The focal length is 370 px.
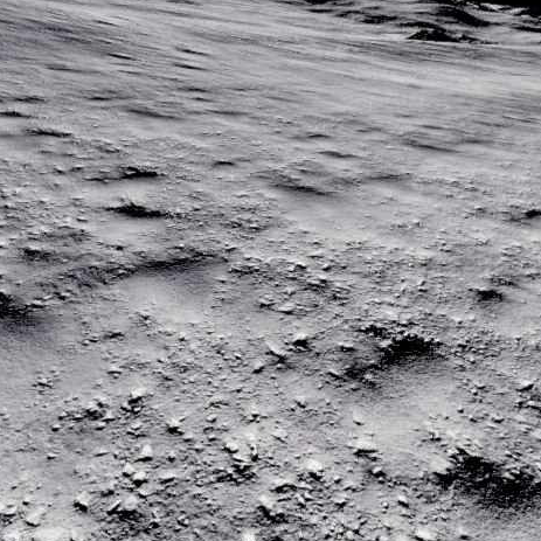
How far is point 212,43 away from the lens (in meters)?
17.2

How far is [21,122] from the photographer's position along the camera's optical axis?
6.22 m

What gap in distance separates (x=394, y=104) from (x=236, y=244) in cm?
976

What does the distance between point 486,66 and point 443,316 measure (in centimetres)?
3104

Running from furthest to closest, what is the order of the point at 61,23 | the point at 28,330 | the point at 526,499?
the point at 61,23 > the point at 28,330 > the point at 526,499

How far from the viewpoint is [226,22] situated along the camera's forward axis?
5293 cm

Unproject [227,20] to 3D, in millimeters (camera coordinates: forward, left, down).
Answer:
(56886, 6713, -38474)

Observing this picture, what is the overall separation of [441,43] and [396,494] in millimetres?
44219

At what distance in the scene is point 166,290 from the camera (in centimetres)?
338

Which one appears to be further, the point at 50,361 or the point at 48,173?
the point at 48,173

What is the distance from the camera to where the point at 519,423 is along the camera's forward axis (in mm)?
2685

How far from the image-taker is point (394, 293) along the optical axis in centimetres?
370

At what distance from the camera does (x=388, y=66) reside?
20.2 m

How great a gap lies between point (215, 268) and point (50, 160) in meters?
3.33

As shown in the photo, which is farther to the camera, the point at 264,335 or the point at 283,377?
the point at 264,335

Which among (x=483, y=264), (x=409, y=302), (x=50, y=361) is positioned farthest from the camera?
(x=483, y=264)

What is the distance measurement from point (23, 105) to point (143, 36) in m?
11.0

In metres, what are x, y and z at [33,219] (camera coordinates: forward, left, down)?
(3.99, 2.59, -0.56)

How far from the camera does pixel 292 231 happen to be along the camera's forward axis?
14.8ft

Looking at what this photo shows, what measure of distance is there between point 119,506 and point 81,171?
4448 millimetres

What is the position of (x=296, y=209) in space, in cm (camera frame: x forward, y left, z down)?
(500, -34, -81)

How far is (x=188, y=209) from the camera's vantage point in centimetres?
462
